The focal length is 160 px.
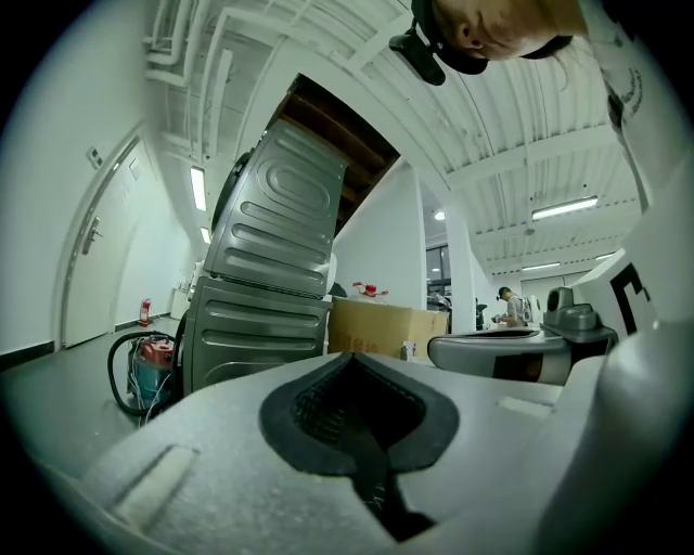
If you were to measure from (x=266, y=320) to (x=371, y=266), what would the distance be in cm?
124.0

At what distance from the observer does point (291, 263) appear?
0.60m

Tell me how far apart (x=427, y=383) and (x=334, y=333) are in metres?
0.94

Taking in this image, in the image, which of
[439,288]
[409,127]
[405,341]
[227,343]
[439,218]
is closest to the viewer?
[227,343]

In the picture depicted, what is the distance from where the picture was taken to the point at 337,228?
2.02 m

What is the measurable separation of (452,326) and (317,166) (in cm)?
195.0

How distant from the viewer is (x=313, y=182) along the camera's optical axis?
2.309ft

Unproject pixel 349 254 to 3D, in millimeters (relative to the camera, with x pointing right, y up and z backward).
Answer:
(2, 252, -1941)

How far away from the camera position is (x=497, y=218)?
7.461 ft

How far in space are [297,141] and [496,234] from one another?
3.76 m

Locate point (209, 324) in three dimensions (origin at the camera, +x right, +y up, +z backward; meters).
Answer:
(-0.426, -0.151, -0.399)

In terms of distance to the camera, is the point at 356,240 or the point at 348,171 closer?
the point at 348,171

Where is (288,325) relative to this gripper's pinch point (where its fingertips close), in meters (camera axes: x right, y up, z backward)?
(-0.233, -0.135, -0.464)

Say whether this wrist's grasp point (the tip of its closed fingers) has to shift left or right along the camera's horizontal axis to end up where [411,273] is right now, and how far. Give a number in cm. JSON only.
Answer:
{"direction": "right", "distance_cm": 49.0}

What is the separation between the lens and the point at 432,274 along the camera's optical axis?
6355 millimetres

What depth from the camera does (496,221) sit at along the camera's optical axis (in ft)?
7.76

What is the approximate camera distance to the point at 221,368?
399 millimetres

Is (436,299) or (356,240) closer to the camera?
(436,299)

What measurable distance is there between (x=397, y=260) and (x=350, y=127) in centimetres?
134.5

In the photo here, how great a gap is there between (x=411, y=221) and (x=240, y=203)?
131.5cm

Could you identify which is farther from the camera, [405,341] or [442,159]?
[442,159]

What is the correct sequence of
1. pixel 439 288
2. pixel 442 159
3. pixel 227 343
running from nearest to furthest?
pixel 227 343 < pixel 442 159 < pixel 439 288

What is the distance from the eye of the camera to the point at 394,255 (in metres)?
1.44

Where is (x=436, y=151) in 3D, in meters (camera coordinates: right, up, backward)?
(0.950, 1.360, -1.414)

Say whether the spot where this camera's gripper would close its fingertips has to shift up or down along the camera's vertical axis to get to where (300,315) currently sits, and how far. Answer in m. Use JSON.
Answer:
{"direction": "down", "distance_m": 0.105}

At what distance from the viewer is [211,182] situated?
1877mm

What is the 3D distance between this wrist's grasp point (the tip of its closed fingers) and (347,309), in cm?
80.4
